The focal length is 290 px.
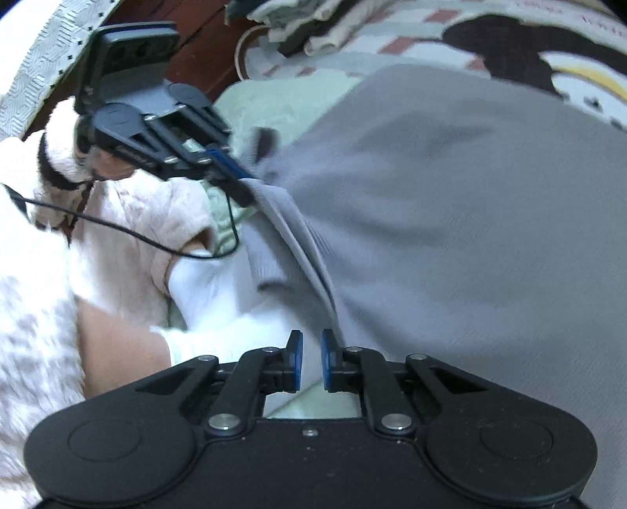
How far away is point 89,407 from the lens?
0.050m

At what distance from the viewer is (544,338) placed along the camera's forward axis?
123mm

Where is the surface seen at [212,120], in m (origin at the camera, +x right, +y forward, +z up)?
(-0.092, 0.236, 0.141)

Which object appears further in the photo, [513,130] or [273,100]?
[273,100]

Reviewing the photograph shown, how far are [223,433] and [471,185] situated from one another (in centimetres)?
21.8

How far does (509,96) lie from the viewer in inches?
7.49

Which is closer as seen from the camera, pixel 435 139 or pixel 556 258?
pixel 556 258

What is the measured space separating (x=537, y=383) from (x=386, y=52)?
1.595 ft

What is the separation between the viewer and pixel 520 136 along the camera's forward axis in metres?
0.175

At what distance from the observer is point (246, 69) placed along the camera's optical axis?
74.8 centimetres

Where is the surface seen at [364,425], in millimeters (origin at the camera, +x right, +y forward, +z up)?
(12, 56, -34)

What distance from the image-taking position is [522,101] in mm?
182

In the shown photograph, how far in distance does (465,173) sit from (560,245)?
9.3cm

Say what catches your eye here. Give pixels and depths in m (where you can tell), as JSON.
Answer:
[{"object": "cable", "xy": [118, 227]}, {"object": "garment", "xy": [450, 215], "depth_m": 0.190}]

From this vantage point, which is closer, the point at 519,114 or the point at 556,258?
the point at 556,258

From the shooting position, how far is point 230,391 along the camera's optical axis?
2.70 inches

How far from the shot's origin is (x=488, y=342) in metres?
0.144

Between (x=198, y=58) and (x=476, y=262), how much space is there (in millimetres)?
1000
